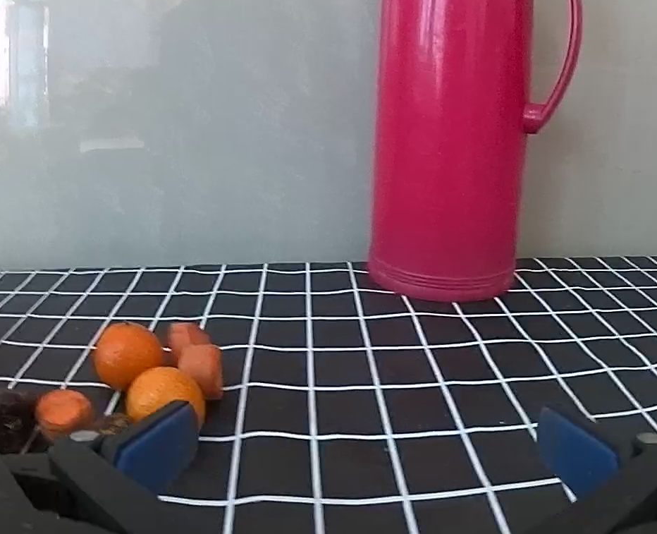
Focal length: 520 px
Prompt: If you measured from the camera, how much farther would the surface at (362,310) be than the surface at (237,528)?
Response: roughly 0.210 m

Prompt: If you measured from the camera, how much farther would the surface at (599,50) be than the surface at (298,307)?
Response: roughly 0.067 m

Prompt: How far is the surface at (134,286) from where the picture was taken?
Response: roughly 0.446 m

